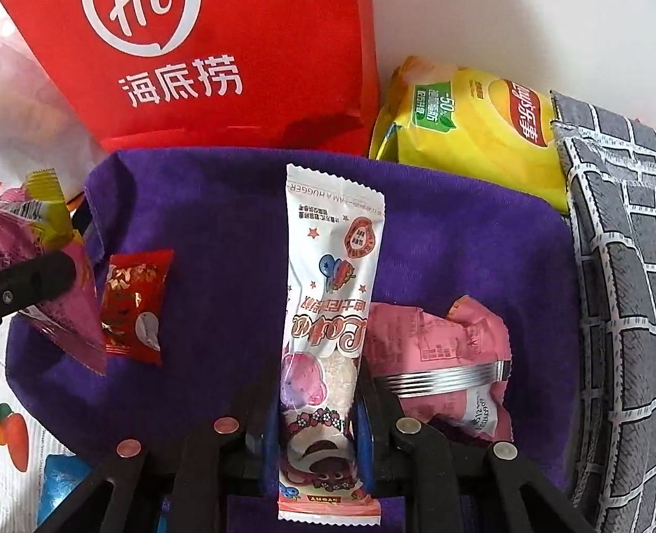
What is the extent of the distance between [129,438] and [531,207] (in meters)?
0.27

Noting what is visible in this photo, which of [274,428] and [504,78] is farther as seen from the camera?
[504,78]

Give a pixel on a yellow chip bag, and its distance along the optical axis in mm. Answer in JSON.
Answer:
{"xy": [472, 126], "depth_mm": 175}

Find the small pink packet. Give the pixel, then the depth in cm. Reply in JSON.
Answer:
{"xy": [445, 355], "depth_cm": 11.1}

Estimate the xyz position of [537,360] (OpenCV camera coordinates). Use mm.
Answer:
(100, 43, 124)

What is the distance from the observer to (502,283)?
16.0 centimetres

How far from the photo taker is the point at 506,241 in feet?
0.53

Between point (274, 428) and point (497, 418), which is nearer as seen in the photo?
point (274, 428)

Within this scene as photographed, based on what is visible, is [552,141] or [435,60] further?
[435,60]

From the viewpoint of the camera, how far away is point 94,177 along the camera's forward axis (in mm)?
203

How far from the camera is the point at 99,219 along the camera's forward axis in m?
0.20

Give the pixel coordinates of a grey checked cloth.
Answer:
(648, 293)

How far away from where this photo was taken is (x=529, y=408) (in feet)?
0.37

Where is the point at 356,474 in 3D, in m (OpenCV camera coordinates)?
(0.009, 0.066, 0.086)

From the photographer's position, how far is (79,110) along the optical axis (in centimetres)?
17.5

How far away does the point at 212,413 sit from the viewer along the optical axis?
0.15 m

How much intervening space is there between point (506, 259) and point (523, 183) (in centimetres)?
5.5

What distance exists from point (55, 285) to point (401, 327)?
14.9cm

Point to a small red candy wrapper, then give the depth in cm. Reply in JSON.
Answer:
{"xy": [136, 304], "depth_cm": 16.2}

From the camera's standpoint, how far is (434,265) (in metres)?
0.17

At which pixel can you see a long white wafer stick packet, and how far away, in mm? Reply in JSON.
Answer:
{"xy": [331, 304], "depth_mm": 97}
